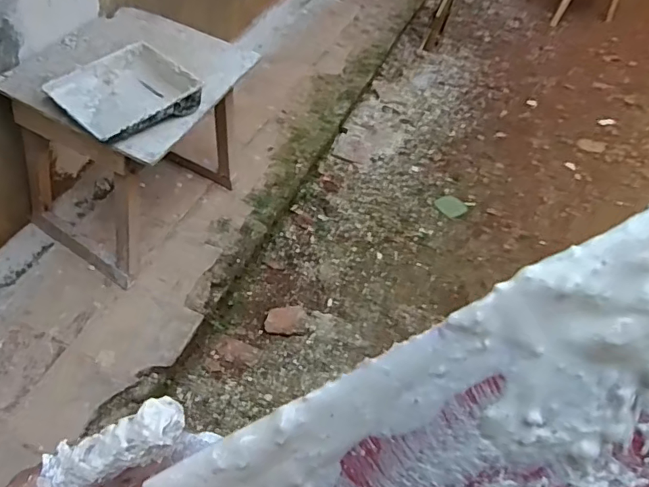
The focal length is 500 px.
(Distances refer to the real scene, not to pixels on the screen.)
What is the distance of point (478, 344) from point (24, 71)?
5.374ft

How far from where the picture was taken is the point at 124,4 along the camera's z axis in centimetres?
182.4

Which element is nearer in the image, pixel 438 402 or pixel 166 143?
pixel 438 402

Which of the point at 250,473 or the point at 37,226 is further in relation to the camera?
the point at 37,226

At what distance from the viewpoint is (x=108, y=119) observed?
1.303 metres

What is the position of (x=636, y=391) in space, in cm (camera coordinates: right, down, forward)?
(6.3, 3.2, 11.6)

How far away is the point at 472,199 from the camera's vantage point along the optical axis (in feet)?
8.299

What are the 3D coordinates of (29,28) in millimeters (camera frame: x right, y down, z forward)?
(-856, -616, 1404)

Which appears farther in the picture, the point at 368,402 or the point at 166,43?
the point at 166,43

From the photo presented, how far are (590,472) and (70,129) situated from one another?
56.69 inches

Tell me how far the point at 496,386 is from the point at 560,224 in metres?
2.643

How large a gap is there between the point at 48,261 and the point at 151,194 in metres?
0.499

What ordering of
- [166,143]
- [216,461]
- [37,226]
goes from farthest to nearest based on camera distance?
[37,226]
[166,143]
[216,461]

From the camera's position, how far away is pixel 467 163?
2737 millimetres

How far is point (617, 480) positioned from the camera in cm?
12.2

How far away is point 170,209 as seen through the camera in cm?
189.9

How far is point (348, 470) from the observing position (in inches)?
4.28

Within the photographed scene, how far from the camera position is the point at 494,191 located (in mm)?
2611

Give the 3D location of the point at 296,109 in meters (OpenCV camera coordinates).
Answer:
(-0.169, -0.632, 2.577)

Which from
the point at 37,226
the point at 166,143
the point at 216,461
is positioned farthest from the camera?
the point at 37,226

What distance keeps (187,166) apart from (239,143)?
366 millimetres

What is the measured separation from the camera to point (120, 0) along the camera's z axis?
70.78 inches

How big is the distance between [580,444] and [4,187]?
5.593 feet
